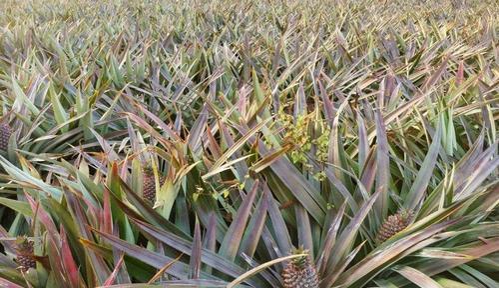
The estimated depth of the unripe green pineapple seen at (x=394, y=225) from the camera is 2.82 m.
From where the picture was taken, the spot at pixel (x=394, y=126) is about 3.64 m away.
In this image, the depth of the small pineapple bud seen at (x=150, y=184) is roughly 3.05 m.
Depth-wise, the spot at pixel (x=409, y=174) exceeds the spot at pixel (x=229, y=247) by 0.44 m.
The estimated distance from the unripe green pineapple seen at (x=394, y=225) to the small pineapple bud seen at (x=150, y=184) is 0.91 m.
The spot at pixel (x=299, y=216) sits 2.96 m from the camera.
